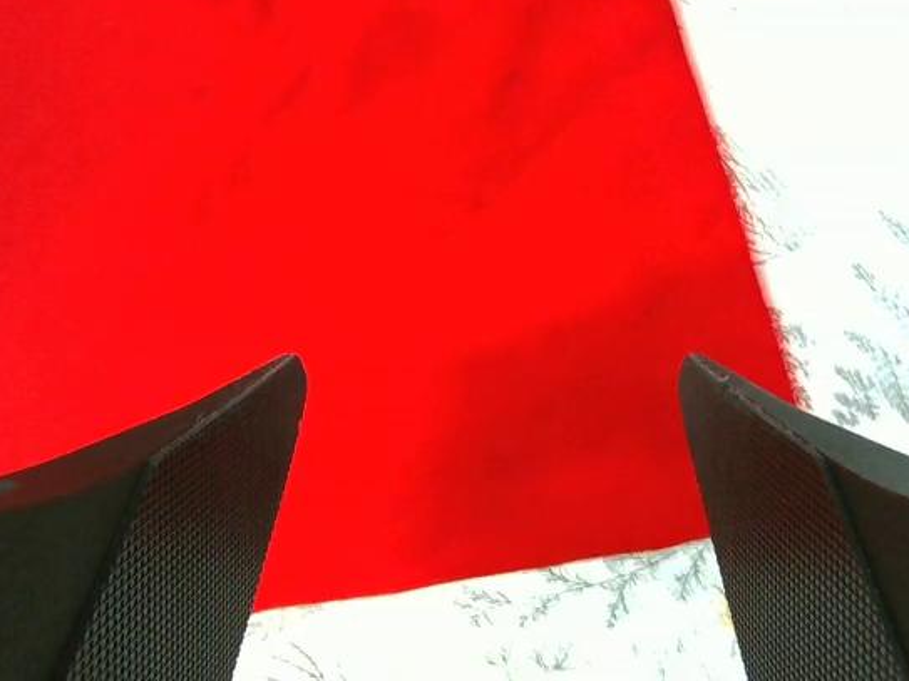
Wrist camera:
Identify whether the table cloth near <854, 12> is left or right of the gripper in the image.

Right.

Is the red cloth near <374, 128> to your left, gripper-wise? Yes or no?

Yes.

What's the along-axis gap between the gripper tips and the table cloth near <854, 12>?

About 0.108m.

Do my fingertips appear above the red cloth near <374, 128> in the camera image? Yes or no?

No.

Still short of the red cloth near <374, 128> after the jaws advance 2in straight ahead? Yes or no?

Yes.

